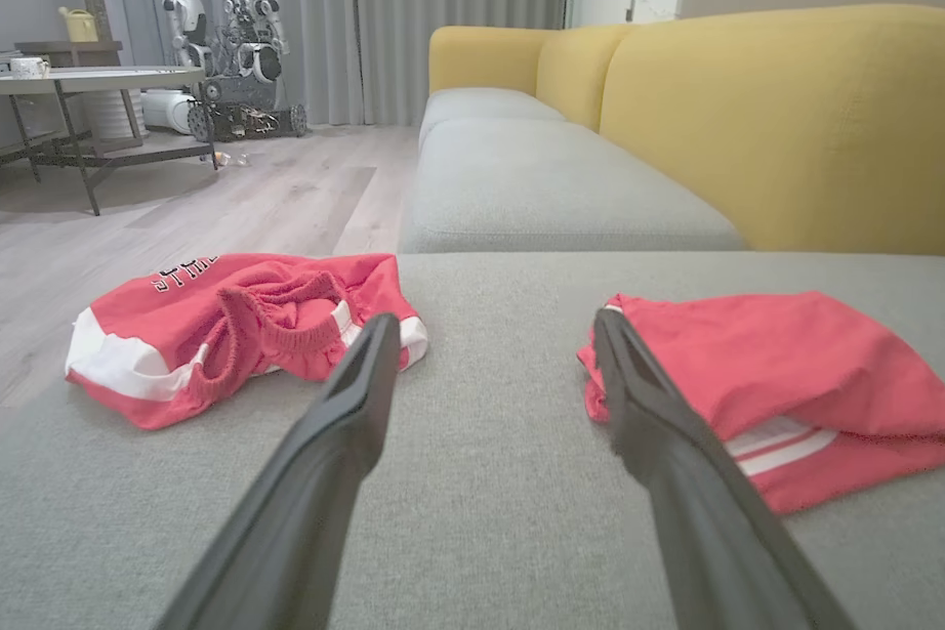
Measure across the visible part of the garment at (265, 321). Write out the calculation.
Real size ≈ 22.9 cm
Opposite edges: (66, 370), (400, 289)
Apparent size = sqrt((400 - 66)^2 + (370 - 289)^2) = 344 px
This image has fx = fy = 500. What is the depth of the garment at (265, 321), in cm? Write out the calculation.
Depth = focal length * real size / apparent size = 500 * 22.9 / 344 = 33.3 cm
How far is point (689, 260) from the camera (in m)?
0.560
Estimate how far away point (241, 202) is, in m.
1.922
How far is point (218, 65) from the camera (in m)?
3.153
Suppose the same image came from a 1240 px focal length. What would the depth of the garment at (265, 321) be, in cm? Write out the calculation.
Depth = focal length * real size / apparent size = 1240 * 22.9 / 344 = 82.5 cm
